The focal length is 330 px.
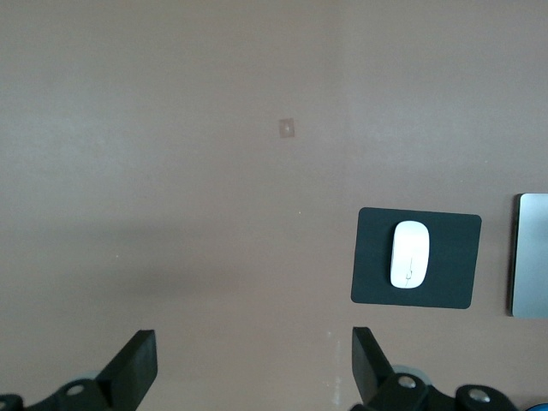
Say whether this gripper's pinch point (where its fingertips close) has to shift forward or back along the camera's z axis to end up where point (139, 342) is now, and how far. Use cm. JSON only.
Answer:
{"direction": "back", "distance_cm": 2.8}

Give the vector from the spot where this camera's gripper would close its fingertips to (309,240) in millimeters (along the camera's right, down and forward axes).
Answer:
(64, -11, 385)

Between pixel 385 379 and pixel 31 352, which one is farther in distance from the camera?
pixel 31 352

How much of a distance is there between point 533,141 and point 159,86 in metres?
0.611

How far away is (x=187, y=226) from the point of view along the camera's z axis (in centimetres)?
54.3

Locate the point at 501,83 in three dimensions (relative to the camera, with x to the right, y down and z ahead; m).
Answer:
(0.360, -0.202, 0.527)

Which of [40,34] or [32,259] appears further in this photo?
[32,259]

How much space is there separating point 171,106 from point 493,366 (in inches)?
27.70

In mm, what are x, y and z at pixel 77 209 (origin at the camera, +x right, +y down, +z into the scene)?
(-325, 0, 537)

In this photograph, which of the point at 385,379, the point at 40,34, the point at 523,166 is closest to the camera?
the point at 385,379

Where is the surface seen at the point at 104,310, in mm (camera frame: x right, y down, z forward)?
(-290, 171, 556)

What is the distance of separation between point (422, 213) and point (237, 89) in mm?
362

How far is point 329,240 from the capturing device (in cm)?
55.0

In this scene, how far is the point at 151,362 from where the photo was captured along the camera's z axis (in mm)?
146

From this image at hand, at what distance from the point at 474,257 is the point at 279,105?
1.355ft

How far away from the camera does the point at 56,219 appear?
0.538 meters

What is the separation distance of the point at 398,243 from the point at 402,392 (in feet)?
1.512

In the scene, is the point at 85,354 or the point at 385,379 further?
the point at 85,354

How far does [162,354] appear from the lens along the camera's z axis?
1.857 ft

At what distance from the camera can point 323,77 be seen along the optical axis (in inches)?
20.52

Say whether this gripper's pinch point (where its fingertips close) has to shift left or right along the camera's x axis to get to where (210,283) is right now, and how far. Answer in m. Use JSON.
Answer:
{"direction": "left", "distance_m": 0.101}

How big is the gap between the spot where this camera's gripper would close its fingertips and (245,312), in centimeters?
41.4

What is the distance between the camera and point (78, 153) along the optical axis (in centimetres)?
52.7

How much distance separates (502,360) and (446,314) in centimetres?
13.5

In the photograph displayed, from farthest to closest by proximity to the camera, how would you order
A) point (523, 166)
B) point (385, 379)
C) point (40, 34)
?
point (523, 166)
point (40, 34)
point (385, 379)

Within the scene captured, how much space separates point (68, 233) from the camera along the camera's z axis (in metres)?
0.541

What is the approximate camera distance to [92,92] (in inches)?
20.38
